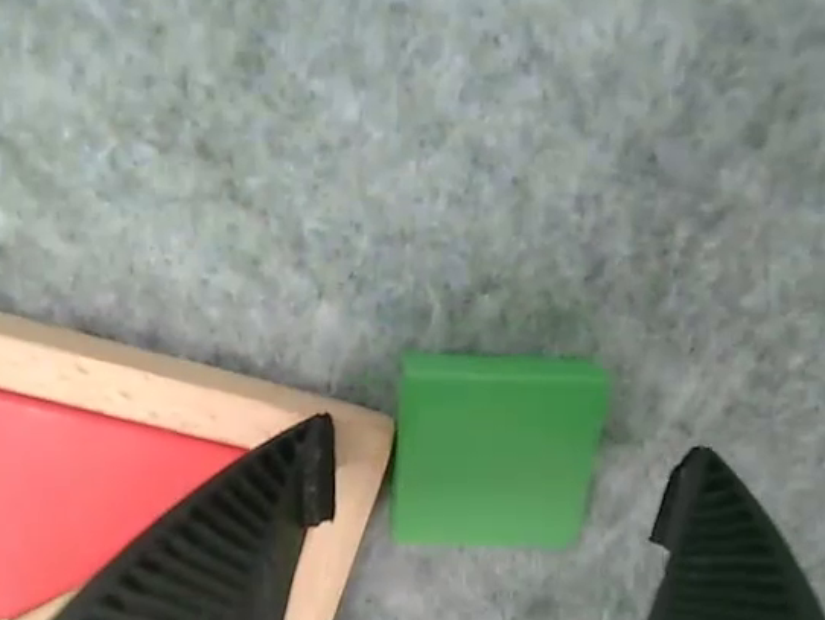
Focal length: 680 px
After an up-down flip of the picture, where would the green square at pixel (498,431) sit relative to the red triangle at pixel (22,489): left or right?
=> Right
If the red triangle at pixel (22,489) gets towed away from the middle of the image, which side goes first, right or left?
=> Left
